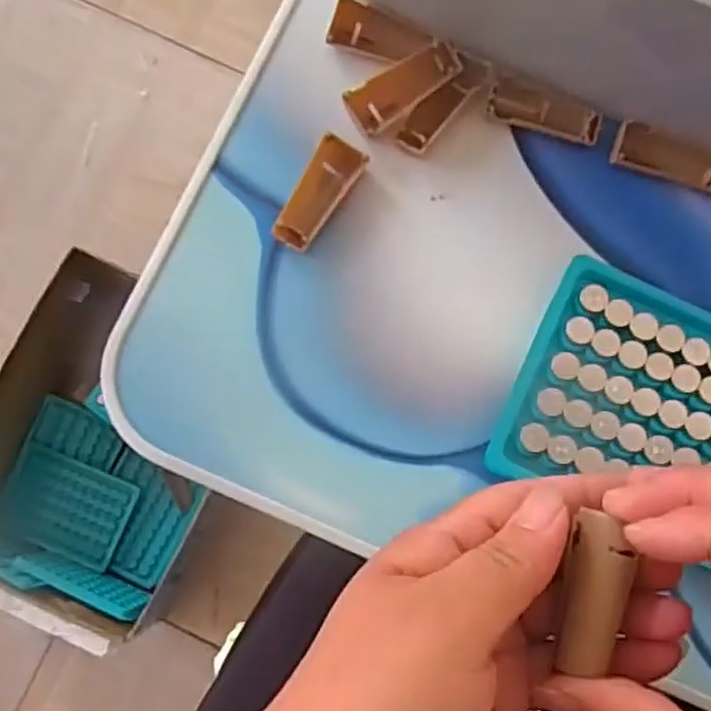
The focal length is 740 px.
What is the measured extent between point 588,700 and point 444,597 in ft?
0.192

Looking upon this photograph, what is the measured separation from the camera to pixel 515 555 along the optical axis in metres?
0.205

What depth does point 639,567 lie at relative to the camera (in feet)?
0.727

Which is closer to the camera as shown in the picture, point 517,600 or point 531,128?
point 517,600

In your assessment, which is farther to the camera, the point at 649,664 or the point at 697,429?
the point at 697,429

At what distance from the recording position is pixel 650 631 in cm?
22.0

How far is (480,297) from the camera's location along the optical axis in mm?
321

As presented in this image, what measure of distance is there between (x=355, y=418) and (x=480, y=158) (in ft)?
0.419

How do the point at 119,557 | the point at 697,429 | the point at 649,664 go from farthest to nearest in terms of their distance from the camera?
the point at 119,557 > the point at 697,429 > the point at 649,664

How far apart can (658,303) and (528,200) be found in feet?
0.238

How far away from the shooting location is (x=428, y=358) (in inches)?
12.40

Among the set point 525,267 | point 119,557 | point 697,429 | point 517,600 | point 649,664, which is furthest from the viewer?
point 119,557

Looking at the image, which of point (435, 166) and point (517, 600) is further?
point (435, 166)

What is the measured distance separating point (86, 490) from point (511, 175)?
24.51 inches

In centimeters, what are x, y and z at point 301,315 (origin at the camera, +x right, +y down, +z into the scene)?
(-2.2, -1.7, 31.2)

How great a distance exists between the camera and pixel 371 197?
12.67 inches

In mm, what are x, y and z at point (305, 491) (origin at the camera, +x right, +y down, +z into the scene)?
(-20, 55, 296)

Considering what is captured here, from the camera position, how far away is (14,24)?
956mm

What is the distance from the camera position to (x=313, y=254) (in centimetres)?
31.6

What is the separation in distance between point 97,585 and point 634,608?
0.635 metres

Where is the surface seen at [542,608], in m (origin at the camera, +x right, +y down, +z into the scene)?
(0.063, 0.084, 0.239)

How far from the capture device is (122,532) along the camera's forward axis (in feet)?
2.597

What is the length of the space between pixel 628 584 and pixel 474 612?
5.9 centimetres
